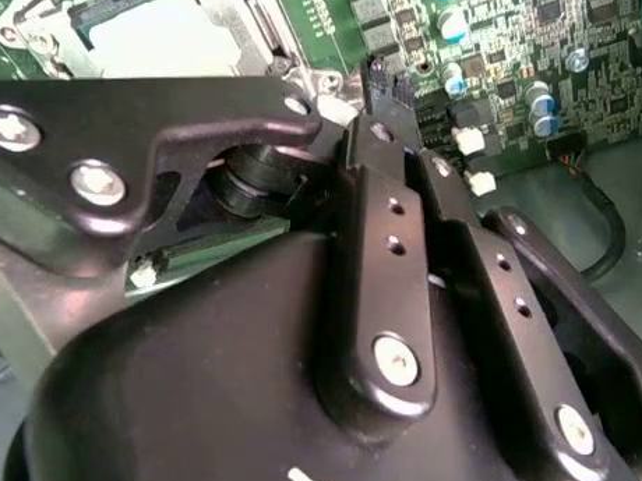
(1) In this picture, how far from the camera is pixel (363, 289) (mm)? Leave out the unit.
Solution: 78
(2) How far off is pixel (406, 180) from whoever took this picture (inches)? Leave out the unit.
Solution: 5.2
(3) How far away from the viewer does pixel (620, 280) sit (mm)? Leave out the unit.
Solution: 171
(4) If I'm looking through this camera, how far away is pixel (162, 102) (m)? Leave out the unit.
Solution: 0.095
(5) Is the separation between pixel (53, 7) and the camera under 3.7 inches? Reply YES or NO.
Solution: NO
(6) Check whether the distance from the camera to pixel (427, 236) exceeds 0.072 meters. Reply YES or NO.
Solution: YES
